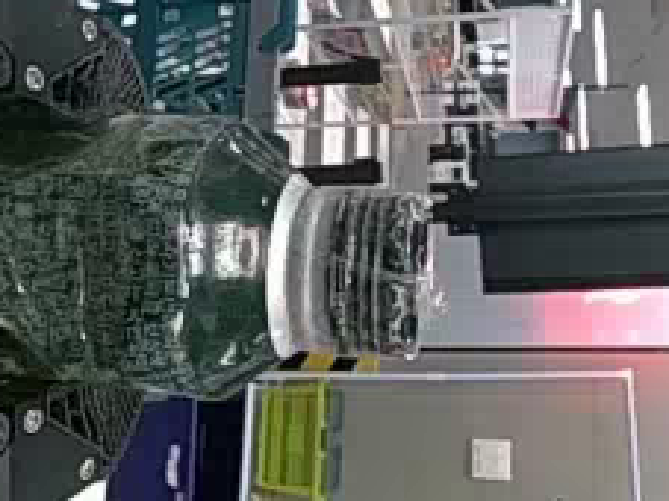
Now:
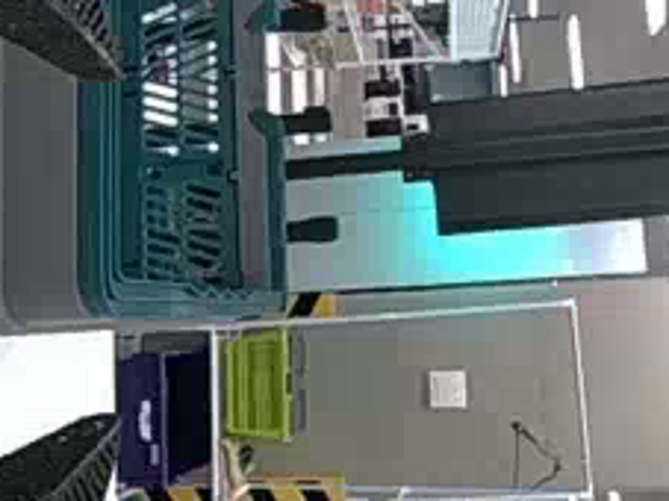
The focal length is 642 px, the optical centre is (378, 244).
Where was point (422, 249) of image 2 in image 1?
[469, 308]
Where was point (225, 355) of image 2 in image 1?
[260, 405]
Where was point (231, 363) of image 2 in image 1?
[266, 415]
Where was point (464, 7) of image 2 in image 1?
[523, 67]
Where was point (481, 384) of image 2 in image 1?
[524, 456]
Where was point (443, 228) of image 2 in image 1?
[489, 286]
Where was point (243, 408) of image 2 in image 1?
[274, 462]
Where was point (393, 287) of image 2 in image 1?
[441, 347]
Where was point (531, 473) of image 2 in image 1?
out of view
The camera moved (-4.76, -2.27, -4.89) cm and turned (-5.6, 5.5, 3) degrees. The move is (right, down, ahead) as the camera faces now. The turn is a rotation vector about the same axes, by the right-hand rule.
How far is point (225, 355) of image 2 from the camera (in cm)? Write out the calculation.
Match in image 1: (260, 405)
Lens distortion: small
Corrected for the turn = (260, 405) rotated by (5.6, -5.5, -3) degrees = (205, 350)
Parallax in x = 205 - 225 = -20 px
Pixels from centre = 205 - 378 = -173 px
Depth = (focal length * move right - pixels from centre * move ahead) / parallax = (642 * (-4.76) - (-173) * (-4.89)) / (-20) = (-3055.92 - 845.97) / (-20) = -3901.89 / (-20) = 195.1 cm
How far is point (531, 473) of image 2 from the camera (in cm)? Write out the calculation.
Match in image 1: out of view, so can't triangulate
Depth by eye ≈ 210.5 cm
